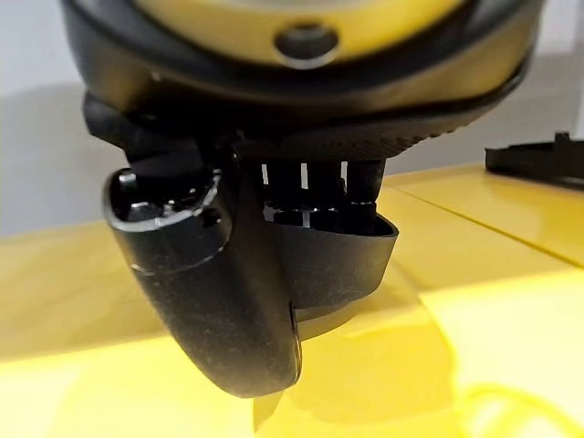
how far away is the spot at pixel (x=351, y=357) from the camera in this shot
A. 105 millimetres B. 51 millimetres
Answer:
A. 105 millimetres
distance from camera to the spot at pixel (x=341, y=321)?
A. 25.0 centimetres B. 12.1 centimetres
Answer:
B. 12.1 centimetres
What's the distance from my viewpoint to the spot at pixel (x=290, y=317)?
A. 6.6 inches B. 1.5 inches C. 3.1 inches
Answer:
C. 3.1 inches
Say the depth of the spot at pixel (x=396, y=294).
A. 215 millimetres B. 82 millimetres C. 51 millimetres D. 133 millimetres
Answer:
D. 133 millimetres
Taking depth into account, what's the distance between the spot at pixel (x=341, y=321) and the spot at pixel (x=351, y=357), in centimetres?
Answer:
1.8 centimetres.
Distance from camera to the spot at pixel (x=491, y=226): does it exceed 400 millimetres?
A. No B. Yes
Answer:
A. No
